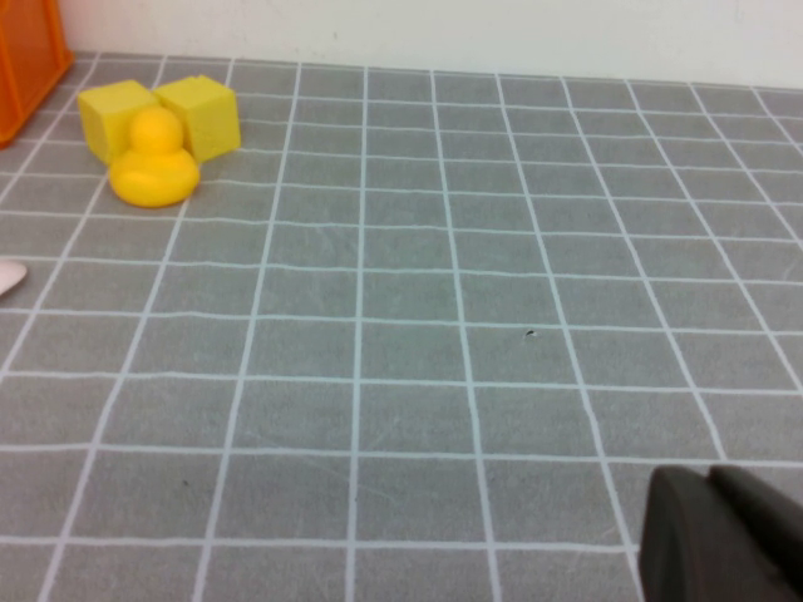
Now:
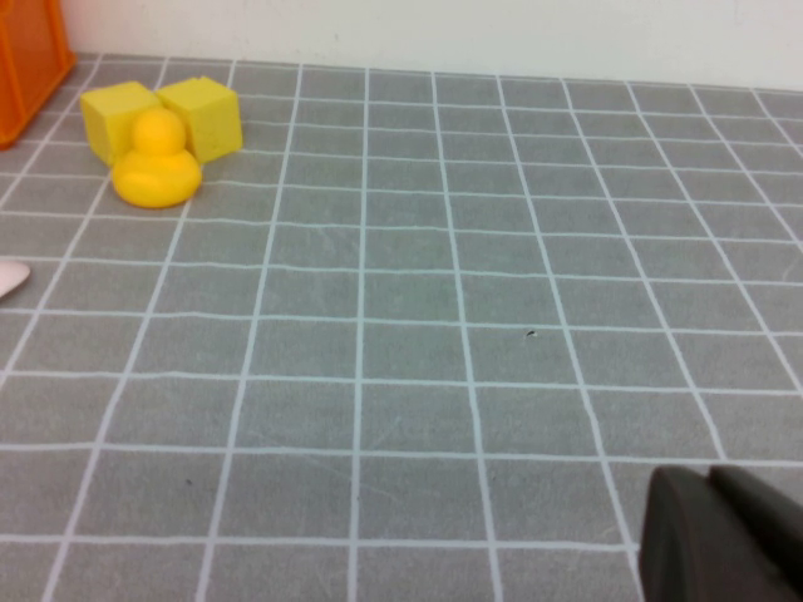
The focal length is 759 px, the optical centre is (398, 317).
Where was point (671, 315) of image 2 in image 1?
[671, 314]
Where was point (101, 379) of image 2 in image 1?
[97, 379]
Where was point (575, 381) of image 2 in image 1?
[574, 381]
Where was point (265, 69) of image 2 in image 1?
[263, 68]
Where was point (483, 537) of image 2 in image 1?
[482, 538]
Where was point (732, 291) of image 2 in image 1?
[732, 290]
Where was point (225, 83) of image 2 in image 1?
[223, 82]
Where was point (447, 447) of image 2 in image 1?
[445, 447]
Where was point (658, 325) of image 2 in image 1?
[658, 324]
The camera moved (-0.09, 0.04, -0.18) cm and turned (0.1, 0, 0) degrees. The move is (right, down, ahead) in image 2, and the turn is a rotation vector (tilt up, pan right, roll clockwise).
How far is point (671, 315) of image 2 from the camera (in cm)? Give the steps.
Same point in image 1: (671, 314)
Lens distortion: small
Corrected for the turn = (671, 314) rotated by (-0.1, 0, 0) degrees = (671, 315)
Parallax in x = 671 - 671 = 0 px, too small to triangulate
Estimated depth ≈ 38.5 cm
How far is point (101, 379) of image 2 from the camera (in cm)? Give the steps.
Same point in image 1: (97, 379)
Lens distortion: small
Corrected for the turn = (97, 379) rotated by (-0.1, 0, 0) degrees = (97, 380)
Parallax in x = 97 - 101 = -4 px, too small to triangulate
Estimated depth ≈ 31.8 cm
